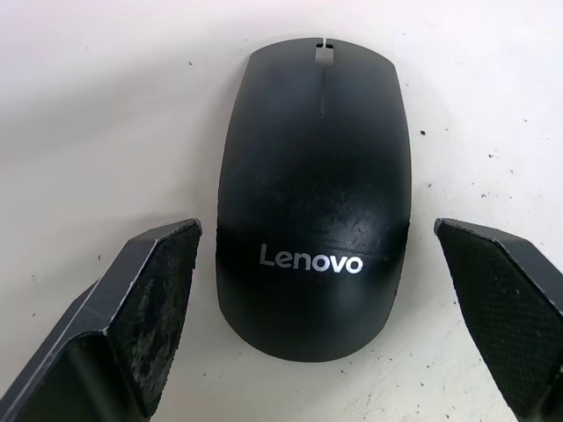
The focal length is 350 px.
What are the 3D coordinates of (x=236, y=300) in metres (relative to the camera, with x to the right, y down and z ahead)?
(-0.012, 0.025, 0.093)

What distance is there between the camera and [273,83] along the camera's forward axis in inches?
4.47

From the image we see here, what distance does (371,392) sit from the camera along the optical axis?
0.10 metres

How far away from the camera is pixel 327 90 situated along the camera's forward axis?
108 mm

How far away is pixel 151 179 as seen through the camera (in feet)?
0.39

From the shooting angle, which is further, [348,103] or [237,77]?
[237,77]

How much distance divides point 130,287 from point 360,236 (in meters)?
0.06

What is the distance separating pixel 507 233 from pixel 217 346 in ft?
0.27

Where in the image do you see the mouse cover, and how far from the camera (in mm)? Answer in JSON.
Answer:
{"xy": [317, 202], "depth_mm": 91}

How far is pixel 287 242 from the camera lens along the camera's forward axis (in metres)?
0.09

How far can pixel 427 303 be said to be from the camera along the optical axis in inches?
4.19

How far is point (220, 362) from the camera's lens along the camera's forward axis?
0.10m

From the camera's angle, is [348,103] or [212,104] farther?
[212,104]

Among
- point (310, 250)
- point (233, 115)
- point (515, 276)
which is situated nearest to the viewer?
point (515, 276)

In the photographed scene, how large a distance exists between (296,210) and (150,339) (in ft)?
0.15

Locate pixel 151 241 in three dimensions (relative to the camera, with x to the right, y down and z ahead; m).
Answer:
(-0.028, 0.007, 0.073)

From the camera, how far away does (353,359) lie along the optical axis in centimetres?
10.1

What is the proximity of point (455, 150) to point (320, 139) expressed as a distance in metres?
0.06
